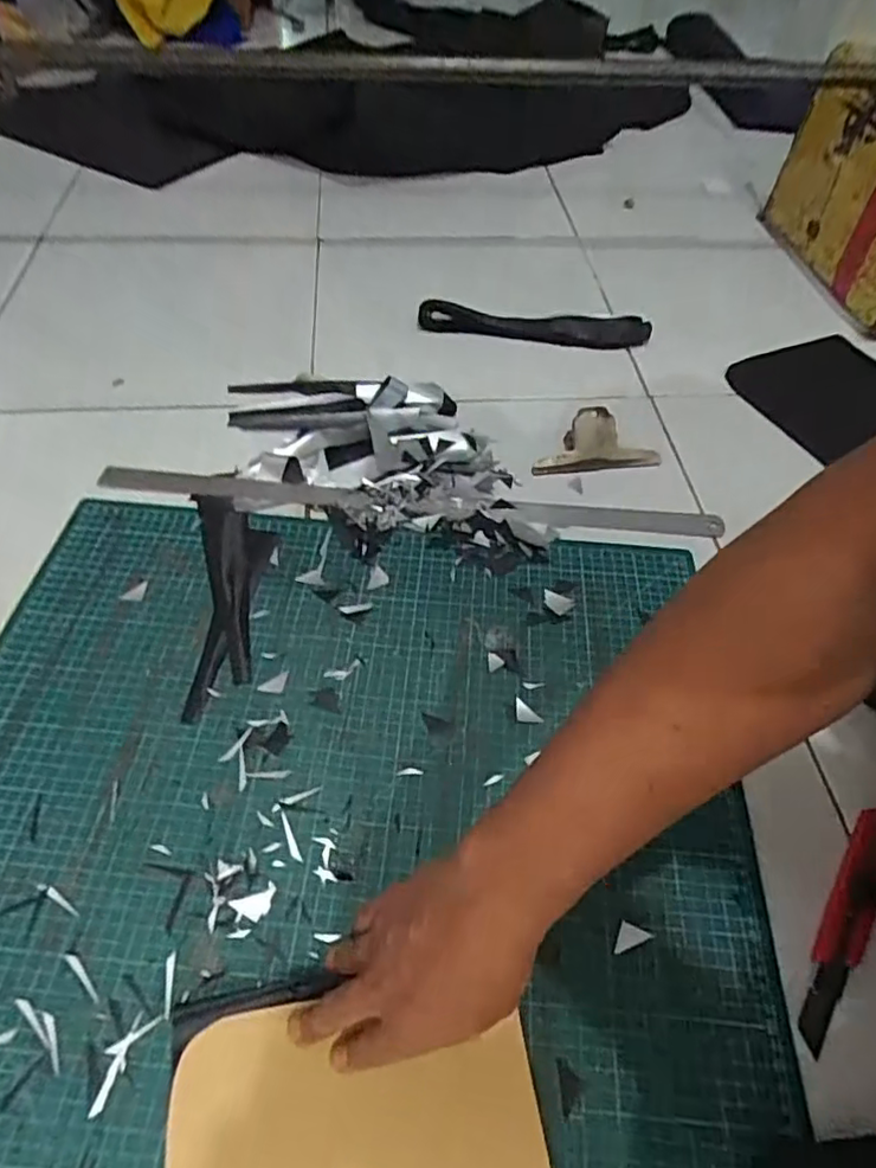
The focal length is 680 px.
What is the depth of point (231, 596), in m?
0.607
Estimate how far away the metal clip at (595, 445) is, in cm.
72.0
